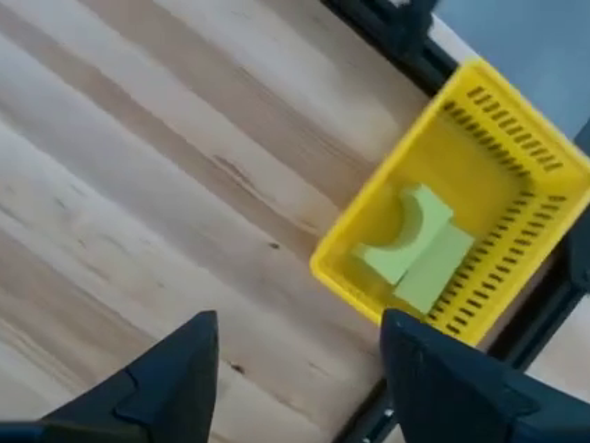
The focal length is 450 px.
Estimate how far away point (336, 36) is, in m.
0.30
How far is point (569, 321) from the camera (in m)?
0.34
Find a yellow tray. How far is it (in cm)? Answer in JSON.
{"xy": [483, 151], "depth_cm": 31.3}
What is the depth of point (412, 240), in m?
0.29
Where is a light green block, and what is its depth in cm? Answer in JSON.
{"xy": [430, 272], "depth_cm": 30.6}
